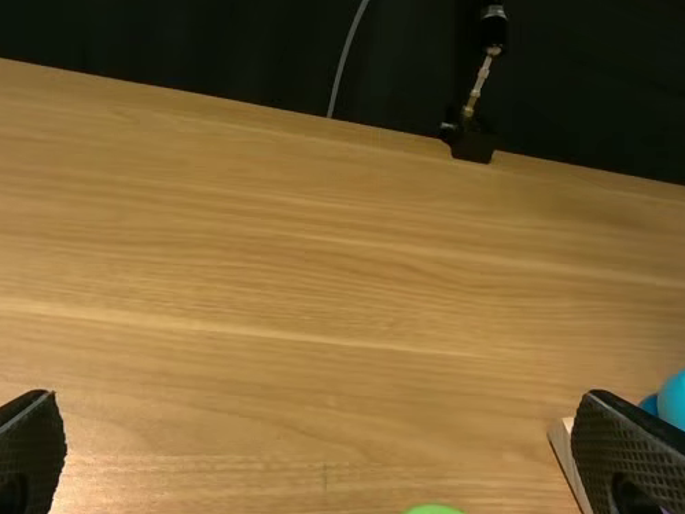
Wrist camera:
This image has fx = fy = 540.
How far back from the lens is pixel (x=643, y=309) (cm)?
Approx. 44.8 centimeters
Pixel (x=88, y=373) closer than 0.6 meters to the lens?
Yep
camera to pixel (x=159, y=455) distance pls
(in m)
Approx. 0.238 meters
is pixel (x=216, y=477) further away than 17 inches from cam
Nope
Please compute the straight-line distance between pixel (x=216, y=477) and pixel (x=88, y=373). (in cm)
Approx. 8.4 centimeters
